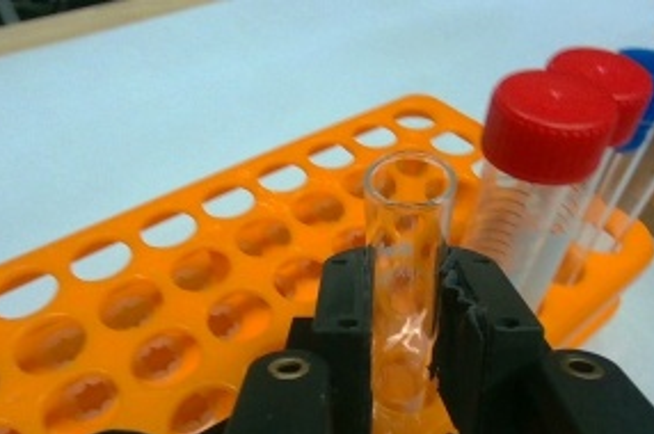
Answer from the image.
gripper aperture needed for the red cap @ x=549, y=126? No need to be exact.
Looks like 2 cm.
